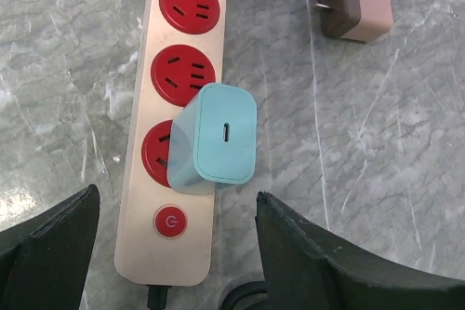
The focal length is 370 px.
**If the image were flipped left-to-right, on which side of the red switch would the brown-and-pink adapter be, left or right?
[a] right [b] left**
[b] left

**If a hook dragged the brown-and-pink adapter horizontally until it reached the nearer side edge of the picture, would it move right or left?
[a] right [b] left**
[a] right

**If a background remover erased everything farther away than the nearer of the brown-and-pink adapter and the teal charger, would the brown-and-pink adapter survive?
[a] no [b] yes**
[a] no

**Would an on-camera flash light the brown-and-pink adapter less strongly than the teal charger?
[a] no [b] yes**
[b] yes

